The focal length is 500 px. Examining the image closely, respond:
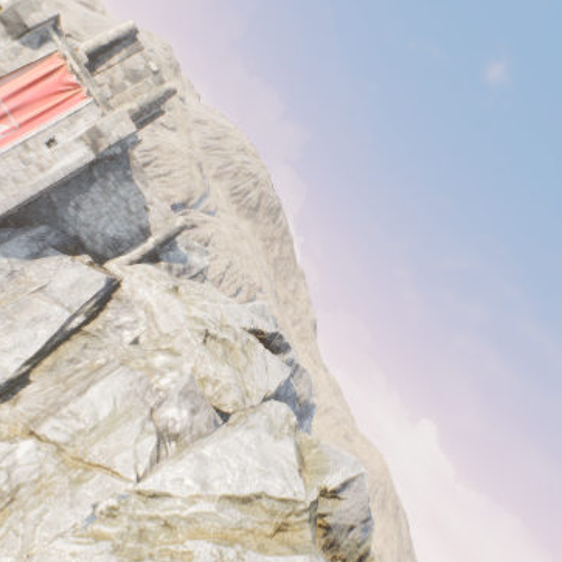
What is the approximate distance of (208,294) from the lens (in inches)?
1353

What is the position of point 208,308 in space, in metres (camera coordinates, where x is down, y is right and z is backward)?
(1.73, -4.80, -32.29)

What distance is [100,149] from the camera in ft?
94.8

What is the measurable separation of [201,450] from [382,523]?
186 feet

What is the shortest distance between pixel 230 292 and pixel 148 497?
46587 millimetres

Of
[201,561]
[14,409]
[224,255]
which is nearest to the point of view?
[201,561]

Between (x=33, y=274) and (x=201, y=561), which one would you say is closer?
(x=201, y=561)

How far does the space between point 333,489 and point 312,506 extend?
1.31 m

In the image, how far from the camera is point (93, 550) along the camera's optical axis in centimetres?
1823

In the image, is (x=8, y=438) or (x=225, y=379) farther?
(x=225, y=379)

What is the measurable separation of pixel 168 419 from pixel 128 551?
6.23 m

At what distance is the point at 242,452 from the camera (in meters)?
23.2

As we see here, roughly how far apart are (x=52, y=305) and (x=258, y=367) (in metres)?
13.0

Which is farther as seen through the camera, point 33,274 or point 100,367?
point 33,274

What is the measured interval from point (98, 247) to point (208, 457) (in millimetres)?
16603

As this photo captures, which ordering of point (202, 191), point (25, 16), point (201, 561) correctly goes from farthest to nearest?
point (202, 191) → point (25, 16) → point (201, 561)

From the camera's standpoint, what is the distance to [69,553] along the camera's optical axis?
17899 mm

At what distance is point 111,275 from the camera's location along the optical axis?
31177 mm

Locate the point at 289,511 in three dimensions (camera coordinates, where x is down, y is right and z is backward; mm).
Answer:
(10103, 301, -22168)

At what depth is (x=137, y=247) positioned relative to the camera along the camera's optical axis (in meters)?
32.7

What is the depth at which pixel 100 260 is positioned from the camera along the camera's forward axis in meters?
32.1

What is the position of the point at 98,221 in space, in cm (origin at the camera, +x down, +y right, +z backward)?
(-395, -1204, -3210)

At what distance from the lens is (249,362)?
31.9 m
